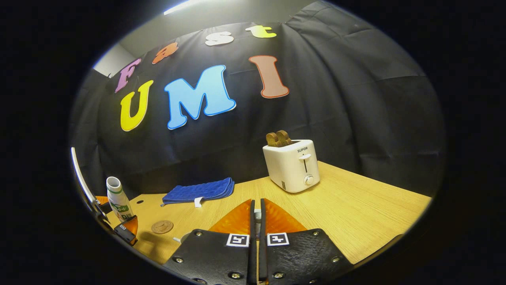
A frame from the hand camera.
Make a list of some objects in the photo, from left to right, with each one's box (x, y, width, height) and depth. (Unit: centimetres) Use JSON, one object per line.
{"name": "blue towel", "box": [162, 177, 72, 28], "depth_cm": 45.3}
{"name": "blue letter M", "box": [164, 65, 72, 65], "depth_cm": 52.8}
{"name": "brown letter I", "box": [249, 55, 40, 44], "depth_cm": 57.6}
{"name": "white toaster", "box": [262, 140, 58, 53], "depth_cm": 30.9}

